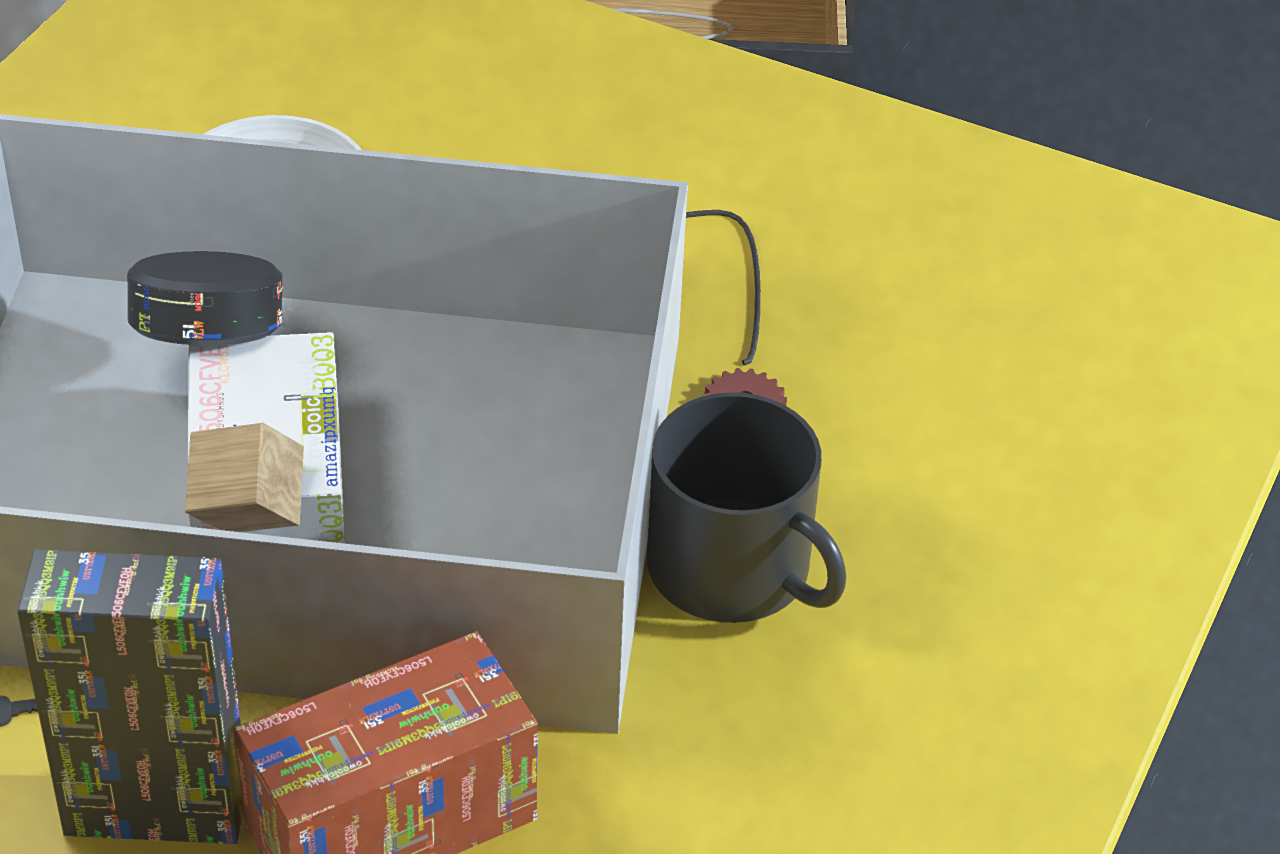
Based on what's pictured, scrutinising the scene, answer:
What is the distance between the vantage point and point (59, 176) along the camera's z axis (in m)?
1.549

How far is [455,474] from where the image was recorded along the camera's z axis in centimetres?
150.1

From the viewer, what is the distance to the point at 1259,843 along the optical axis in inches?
86.76

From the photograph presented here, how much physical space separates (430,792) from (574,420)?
31.9cm

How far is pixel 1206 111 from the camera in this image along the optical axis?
287.9cm

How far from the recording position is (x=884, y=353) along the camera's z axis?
5.200ft

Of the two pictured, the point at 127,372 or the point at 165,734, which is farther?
the point at 127,372

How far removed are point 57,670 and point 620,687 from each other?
0.288 meters

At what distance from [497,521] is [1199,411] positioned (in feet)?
1.370

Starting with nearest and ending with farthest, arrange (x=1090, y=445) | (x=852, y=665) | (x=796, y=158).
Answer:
(x=852, y=665) < (x=1090, y=445) < (x=796, y=158)

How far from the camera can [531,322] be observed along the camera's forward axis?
1.589 metres

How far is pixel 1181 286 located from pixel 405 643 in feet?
1.863

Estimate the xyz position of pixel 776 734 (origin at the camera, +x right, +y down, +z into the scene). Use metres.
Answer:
(0.071, 0.159, 1.383)

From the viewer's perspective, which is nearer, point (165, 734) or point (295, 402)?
point (165, 734)

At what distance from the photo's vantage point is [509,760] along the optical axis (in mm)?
1292

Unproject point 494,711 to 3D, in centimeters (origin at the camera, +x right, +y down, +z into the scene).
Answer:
(-7.0, 13.7, 128.6)

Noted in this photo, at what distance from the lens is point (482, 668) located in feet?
4.280
